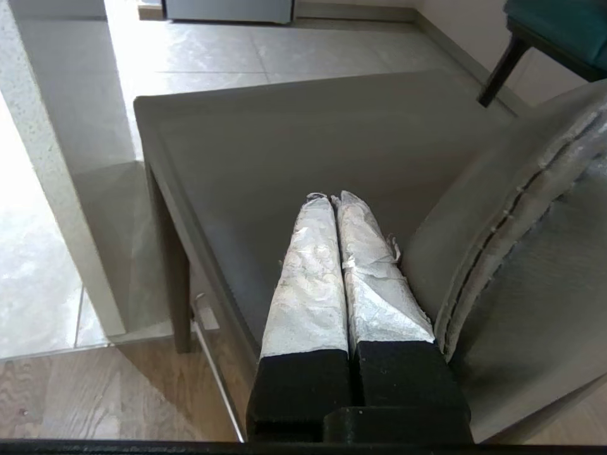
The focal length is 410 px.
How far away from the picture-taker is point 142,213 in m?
1.106

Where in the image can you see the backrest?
(588, 222)

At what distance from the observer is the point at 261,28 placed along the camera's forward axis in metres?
2.074

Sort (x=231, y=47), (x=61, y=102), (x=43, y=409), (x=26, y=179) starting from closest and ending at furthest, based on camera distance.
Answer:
(x=61, y=102) → (x=43, y=409) → (x=26, y=179) → (x=231, y=47)

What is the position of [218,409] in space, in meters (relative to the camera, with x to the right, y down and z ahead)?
(-0.163, 0.346, 0.774)

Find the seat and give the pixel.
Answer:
(285,139)

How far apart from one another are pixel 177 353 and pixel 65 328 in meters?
0.242

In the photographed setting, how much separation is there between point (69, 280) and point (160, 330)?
256 millimetres

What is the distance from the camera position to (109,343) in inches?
32.79

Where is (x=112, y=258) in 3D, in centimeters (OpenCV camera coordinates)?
(-36.6, 6.0, 77.8)

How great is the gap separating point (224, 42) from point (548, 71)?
1.365m

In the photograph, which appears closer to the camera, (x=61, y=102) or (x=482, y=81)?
(x=61, y=102)

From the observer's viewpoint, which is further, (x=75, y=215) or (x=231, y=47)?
(x=231, y=47)

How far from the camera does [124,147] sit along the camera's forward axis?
3.409 feet

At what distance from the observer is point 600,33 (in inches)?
28.19

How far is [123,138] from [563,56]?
992 mm

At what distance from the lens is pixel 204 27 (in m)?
1.999

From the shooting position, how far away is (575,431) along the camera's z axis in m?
0.821

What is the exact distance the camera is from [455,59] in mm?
2087
